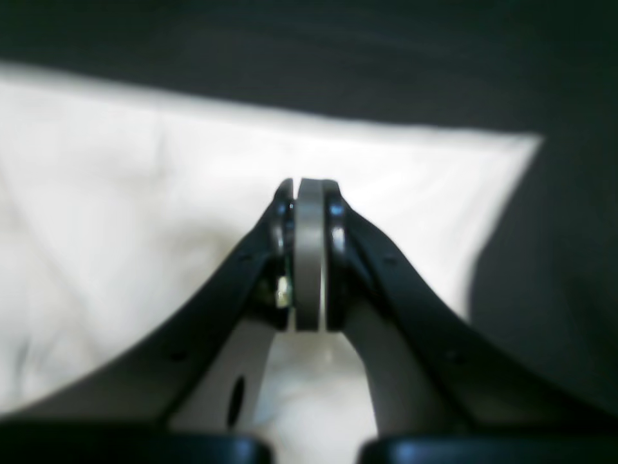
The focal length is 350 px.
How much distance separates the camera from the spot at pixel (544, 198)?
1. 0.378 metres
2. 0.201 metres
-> 2. 0.201 metres
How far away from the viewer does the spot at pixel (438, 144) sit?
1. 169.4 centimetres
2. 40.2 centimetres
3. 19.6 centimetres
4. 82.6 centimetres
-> 3. 19.6 centimetres
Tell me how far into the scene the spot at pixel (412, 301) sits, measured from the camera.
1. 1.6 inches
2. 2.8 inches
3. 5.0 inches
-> 2. 2.8 inches
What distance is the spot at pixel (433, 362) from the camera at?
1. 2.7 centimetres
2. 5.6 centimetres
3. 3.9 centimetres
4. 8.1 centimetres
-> 2. 5.6 centimetres
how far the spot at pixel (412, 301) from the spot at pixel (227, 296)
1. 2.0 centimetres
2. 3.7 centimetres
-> 2. 3.7 centimetres
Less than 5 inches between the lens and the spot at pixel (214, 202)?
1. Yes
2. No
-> 2. No
